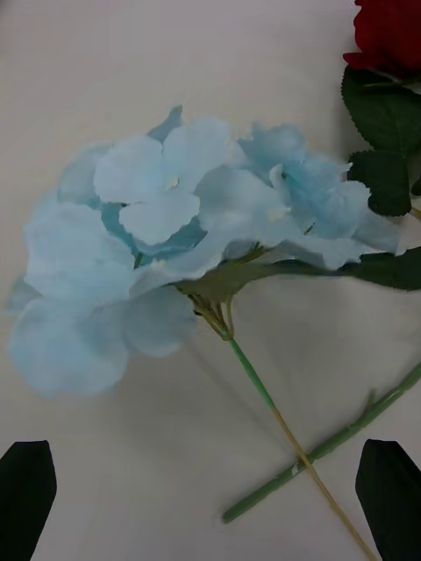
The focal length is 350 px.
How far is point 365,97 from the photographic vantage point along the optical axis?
0.195 m

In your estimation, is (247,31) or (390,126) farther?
(247,31)

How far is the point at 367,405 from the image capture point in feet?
0.659

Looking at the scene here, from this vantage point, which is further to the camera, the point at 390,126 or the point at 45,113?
the point at 45,113

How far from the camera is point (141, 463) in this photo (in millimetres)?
204

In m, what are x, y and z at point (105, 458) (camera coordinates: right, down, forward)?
(-0.062, 0.108, 0.205)

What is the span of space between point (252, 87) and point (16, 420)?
0.849ft

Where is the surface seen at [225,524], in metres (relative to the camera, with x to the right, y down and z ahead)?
(0.010, 0.143, 0.199)

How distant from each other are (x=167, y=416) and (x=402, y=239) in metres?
0.178

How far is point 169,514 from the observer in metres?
0.201

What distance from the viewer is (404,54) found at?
0.185 meters

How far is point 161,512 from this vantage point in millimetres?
201

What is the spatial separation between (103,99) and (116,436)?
0.708ft

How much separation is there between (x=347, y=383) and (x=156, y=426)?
0.383ft

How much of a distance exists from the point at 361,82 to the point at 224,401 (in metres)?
0.204

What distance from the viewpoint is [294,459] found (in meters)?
0.200

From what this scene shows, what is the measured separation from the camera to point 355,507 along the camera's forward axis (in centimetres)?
19.6

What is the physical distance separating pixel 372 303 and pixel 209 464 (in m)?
0.137

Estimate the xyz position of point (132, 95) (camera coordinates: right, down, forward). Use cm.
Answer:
(-5.0, -12.2, 22.6)

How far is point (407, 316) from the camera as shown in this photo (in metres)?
0.204
